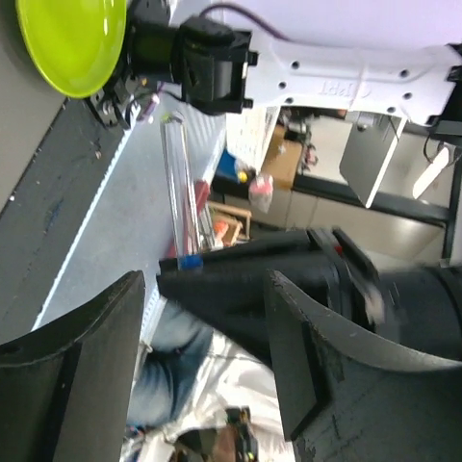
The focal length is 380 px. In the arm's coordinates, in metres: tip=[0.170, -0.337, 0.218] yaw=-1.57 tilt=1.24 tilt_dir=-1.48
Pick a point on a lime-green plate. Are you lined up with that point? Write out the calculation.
Lime-green plate: pixel (74, 38)
Where the gripper would land if lowered straight down: left of the picture
Gap right in the picture: about 0.220 m
Gap up in the picture: about 0.006 m
Picture right, in the arm's axes = (cos(yaw), sin(yaw)) = (cos(-1.57), sin(-1.57)) = (0.001, -1.000)
Picture up, in the arm's axes = (-sin(yaw), cos(yaw)) = (1.000, 0.001)
Move = gap right * picture right + gap up * picture up = 0.220 * (0.001, -1.000) + 0.006 * (1.000, 0.001) = (0.006, -0.220) m
Goal = tip + move = (0.170, -0.337) + (0.006, -0.220) = (0.176, -0.557) m
Length of the move = sqrt(0.006^2 + (-0.220)^2) = 0.220 m
Lined up (within 0.02 m)? 0.220 >= 0.02, so no
